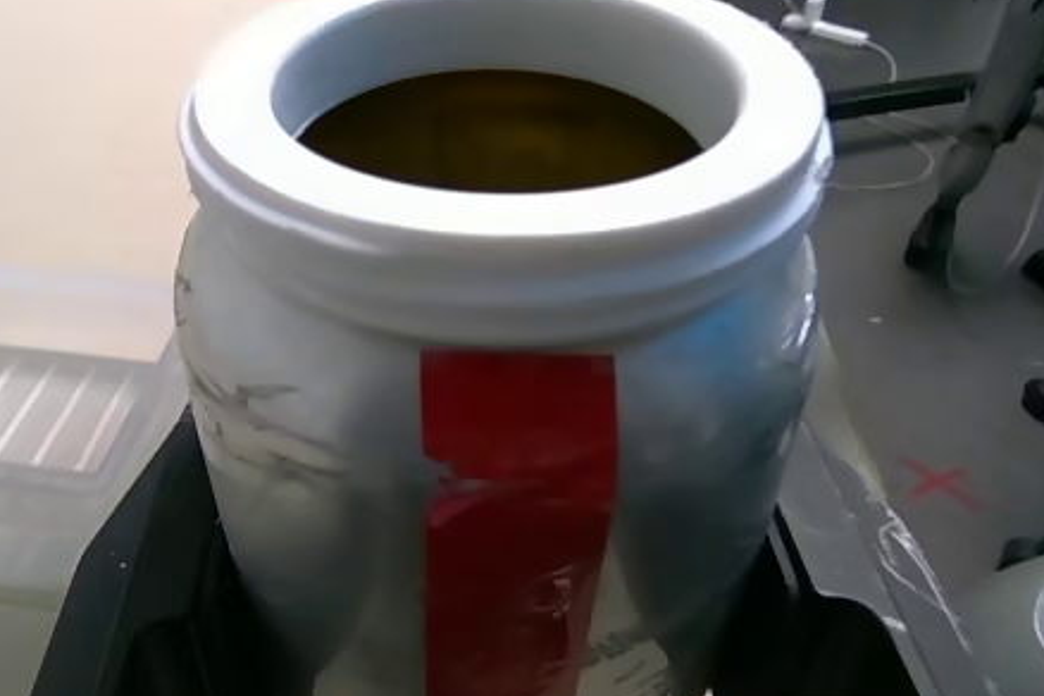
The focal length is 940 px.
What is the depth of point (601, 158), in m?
0.100
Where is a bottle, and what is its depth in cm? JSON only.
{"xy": [711, 418], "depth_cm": 7.4}
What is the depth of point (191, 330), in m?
0.084
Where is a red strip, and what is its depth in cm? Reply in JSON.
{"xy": [518, 516], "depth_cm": 7.2}
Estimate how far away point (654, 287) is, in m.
0.067
